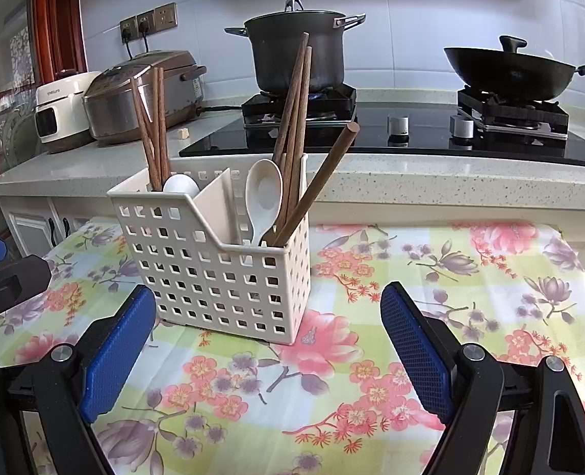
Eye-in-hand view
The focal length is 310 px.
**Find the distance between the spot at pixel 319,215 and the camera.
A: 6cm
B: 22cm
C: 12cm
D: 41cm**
D

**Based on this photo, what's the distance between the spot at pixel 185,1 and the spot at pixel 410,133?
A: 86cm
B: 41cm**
A

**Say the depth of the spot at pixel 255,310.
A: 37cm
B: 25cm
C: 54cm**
B

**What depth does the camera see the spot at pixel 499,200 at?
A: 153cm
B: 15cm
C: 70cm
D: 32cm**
D

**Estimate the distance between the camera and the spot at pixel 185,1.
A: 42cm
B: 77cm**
B

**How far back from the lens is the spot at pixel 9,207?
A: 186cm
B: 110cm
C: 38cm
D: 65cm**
D

